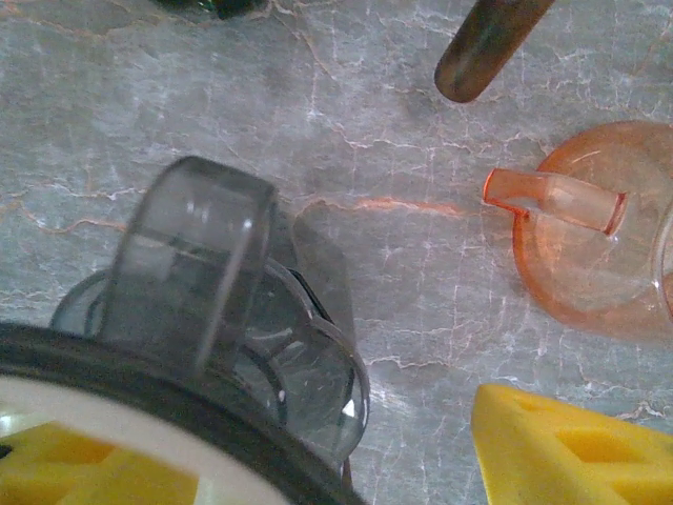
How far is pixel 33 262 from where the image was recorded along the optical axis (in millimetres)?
211

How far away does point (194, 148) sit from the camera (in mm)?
203

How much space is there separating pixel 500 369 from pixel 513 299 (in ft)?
0.13

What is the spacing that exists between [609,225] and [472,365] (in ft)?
0.36

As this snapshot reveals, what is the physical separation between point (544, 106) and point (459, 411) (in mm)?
167

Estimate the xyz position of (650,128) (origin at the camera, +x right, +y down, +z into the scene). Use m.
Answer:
(0.126, -0.049, 0.166)

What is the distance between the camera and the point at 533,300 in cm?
21.6

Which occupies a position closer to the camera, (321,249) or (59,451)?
(59,451)

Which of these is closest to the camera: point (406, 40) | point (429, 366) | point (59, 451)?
point (59, 451)

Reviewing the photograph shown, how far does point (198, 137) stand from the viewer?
20.3 centimetres

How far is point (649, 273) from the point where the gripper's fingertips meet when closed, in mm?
108

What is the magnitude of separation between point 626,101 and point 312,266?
0.18m

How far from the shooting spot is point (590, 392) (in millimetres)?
227

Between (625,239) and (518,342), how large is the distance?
0.10m

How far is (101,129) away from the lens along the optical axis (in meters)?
0.20

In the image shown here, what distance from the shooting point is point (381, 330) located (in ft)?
0.72

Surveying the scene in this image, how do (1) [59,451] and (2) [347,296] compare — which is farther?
(2) [347,296]

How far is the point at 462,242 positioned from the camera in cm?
21.3

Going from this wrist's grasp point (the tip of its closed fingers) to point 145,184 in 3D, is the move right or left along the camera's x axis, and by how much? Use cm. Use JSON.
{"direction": "left", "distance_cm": 9.8}

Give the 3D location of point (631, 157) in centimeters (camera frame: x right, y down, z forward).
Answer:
(10.8, -3.4, 15.1)

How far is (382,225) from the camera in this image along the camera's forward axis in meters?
0.21

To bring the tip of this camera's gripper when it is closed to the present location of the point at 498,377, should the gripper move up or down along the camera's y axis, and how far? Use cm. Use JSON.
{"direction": "down", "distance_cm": 3.5}

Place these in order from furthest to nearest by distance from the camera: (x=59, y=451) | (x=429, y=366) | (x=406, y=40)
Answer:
1. (x=429, y=366)
2. (x=406, y=40)
3. (x=59, y=451)

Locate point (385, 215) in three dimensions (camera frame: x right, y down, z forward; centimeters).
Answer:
(2.3, -1.7, 21.0)

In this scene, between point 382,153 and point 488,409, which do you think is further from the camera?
point 382,153

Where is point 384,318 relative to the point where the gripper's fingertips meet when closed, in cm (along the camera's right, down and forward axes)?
(2.3, 0.1, 12.5)
